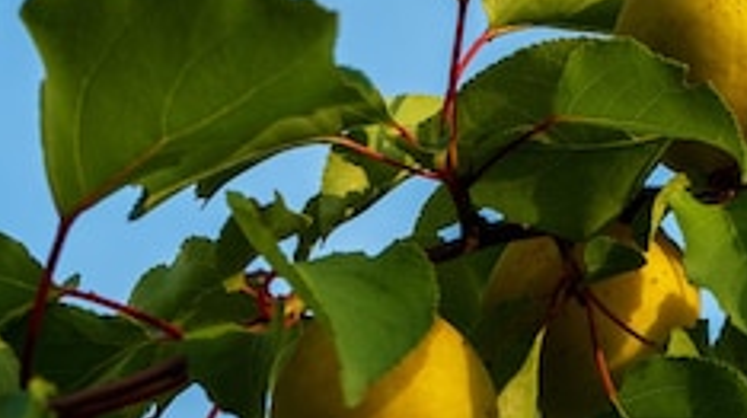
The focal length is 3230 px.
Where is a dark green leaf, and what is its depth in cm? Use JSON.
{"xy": [177, 71], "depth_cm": 59.3}
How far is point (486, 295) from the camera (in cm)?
70.2
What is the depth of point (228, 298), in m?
0.663
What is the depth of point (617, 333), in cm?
70.9
